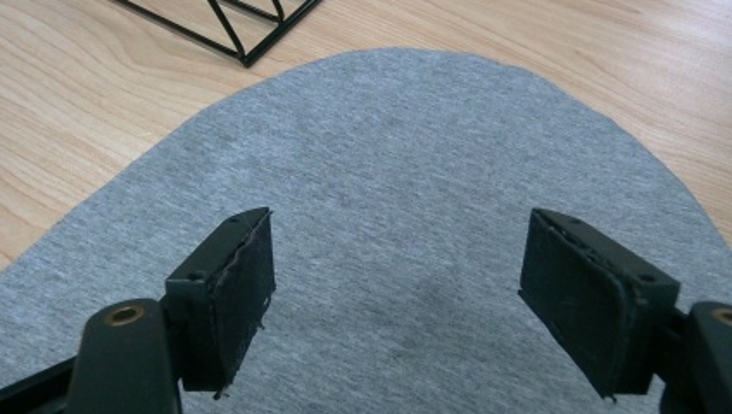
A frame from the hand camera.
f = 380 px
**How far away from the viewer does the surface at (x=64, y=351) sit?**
about 11.8 cm

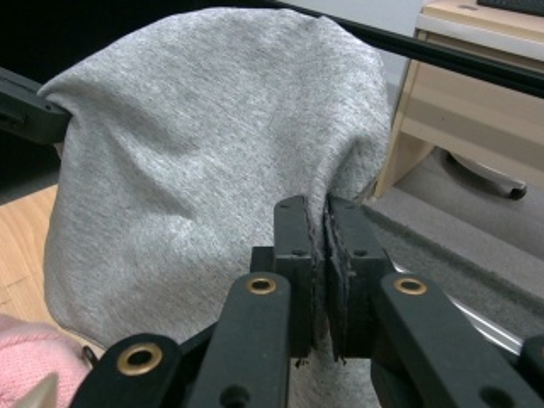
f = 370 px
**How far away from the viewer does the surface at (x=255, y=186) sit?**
about 15.8 cm

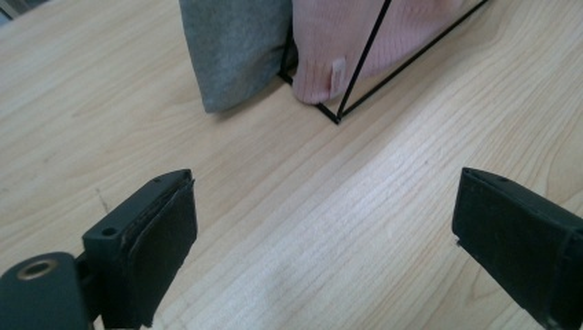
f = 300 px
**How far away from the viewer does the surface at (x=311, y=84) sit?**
about 20.2 cm

